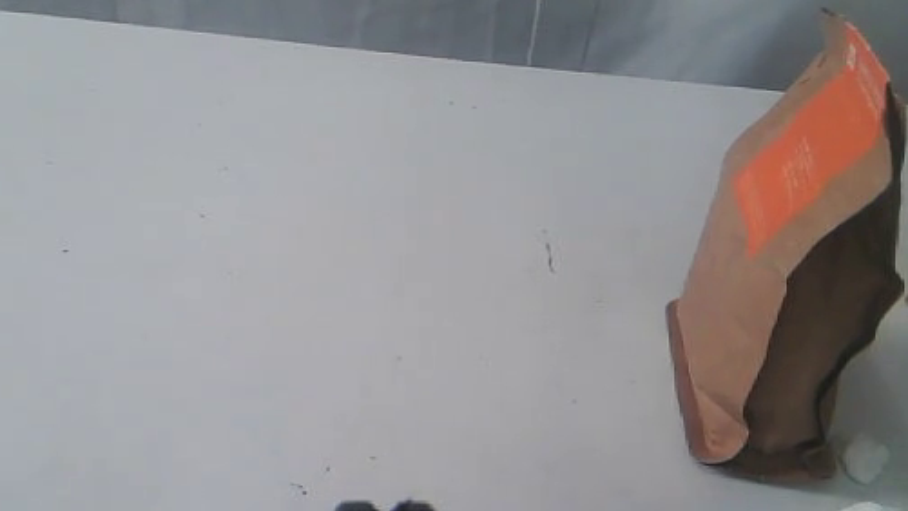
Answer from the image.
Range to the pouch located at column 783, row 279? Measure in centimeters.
33.7 cm.

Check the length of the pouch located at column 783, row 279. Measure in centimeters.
17.7 cm.

